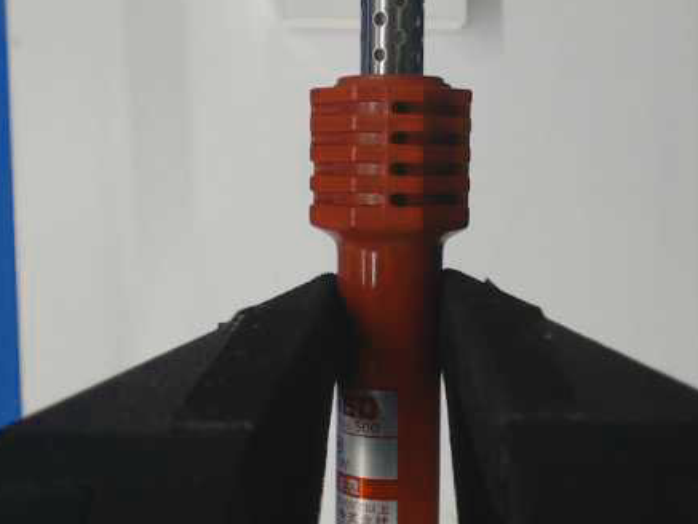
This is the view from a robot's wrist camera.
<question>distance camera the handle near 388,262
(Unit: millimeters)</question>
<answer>149 mm</answer>
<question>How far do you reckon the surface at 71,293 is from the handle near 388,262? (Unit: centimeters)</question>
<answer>19.6 cm</answer>
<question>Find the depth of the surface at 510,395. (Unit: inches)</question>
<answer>3.6 in</answer>
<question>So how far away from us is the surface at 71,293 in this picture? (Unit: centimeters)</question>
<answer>32.3 cm</answer>
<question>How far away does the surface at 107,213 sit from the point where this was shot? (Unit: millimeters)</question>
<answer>322 mm</answer>
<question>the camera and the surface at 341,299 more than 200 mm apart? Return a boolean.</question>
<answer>False</answer>
